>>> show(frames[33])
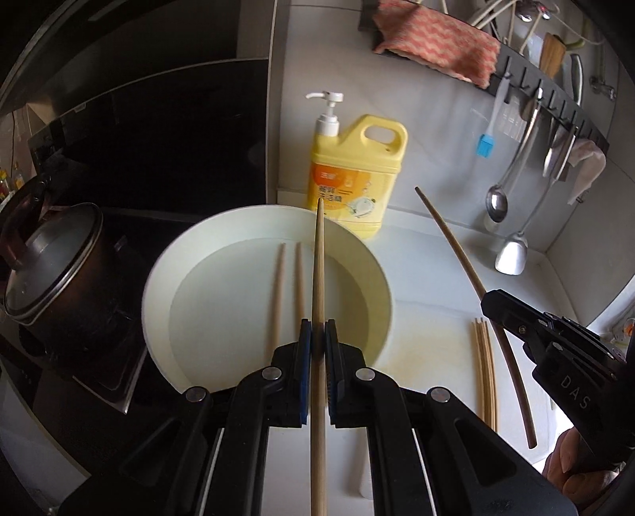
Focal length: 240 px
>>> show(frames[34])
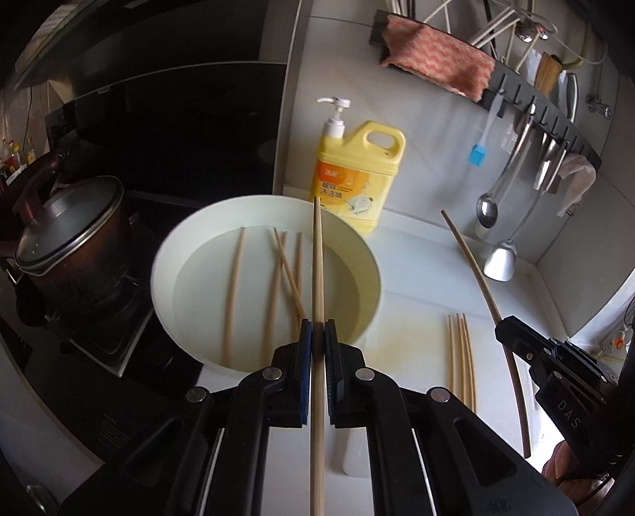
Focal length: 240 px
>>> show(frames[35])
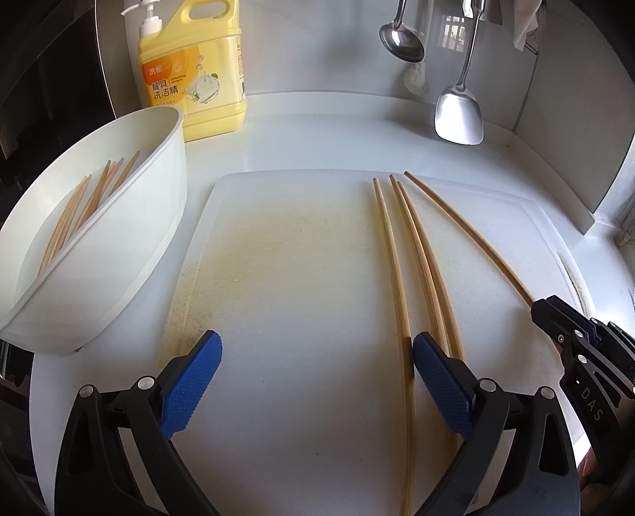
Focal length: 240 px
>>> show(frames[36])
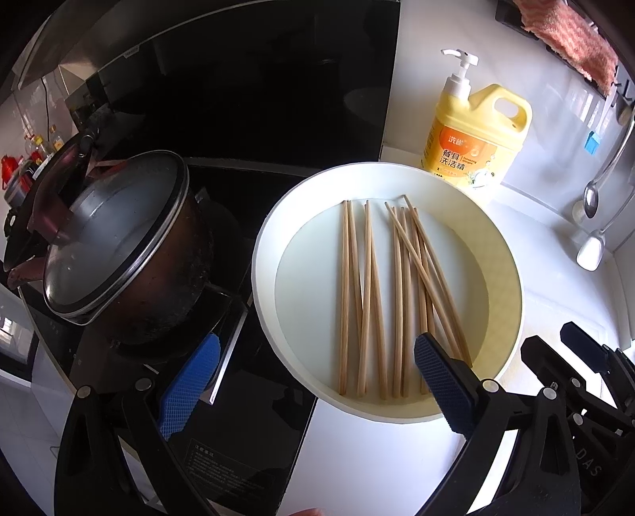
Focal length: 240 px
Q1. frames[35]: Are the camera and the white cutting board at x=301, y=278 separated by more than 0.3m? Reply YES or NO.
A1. NO.

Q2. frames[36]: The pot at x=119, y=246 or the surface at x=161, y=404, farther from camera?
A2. The pot at x=119, y=246.

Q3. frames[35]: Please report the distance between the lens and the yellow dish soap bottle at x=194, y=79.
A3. 0.208m.

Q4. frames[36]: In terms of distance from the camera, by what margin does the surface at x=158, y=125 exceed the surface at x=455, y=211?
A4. 0.071m.

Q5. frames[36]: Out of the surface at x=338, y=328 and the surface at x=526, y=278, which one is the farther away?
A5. The surface at x=526, y=278.

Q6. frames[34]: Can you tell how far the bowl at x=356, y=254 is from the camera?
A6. 0.358m.

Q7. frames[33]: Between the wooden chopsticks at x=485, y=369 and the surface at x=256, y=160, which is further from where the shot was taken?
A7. The surface at x=256, y=160.

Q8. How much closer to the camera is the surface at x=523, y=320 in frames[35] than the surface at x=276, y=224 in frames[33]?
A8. 0.243m.

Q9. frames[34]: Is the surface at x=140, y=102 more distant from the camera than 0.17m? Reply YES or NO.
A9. YES.

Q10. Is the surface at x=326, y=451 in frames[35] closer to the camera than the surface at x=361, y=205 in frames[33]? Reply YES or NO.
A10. YES.

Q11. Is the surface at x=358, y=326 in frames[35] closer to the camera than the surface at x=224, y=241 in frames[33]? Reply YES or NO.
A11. YES.

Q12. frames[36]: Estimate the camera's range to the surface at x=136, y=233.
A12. 0.225m.

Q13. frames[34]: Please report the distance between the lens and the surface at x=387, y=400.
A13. 0.061m.

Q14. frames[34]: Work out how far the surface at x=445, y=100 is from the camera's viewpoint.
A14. 0.325m.

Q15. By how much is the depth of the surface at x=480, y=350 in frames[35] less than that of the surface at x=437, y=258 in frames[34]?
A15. 0.367m.

